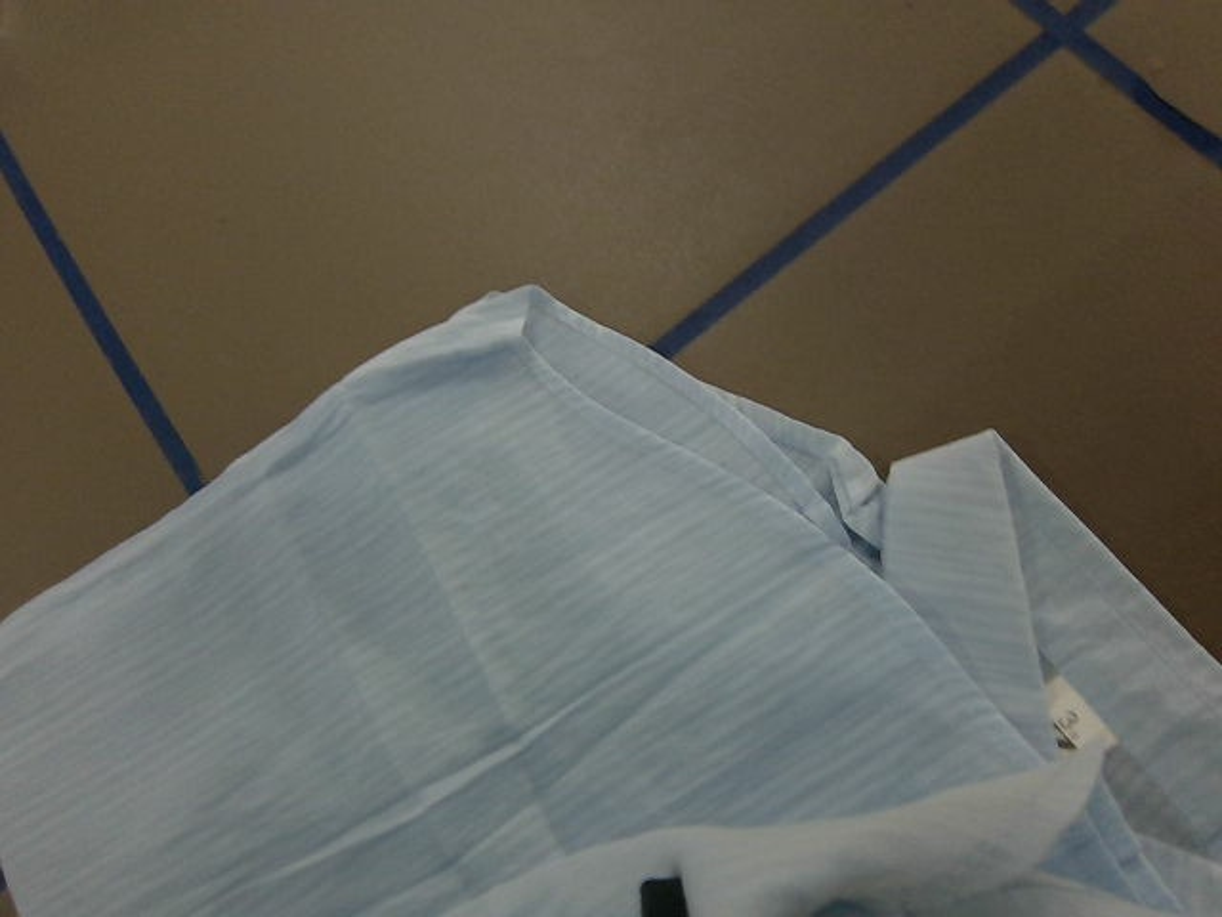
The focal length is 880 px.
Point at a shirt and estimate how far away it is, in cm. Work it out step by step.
Location: (480, 652)
Edge pixels: (33, 601), (1156, 601)
Apparent size = 1156 − 33 = 1123 px
Physical size ≈ 42.6 cm
Distance = focal length × physical size / apparent size = 880 × 42.6 / 1123 = 33.4 cm
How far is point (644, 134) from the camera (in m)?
0.375
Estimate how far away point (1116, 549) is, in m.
0.298
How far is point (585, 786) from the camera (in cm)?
30.4
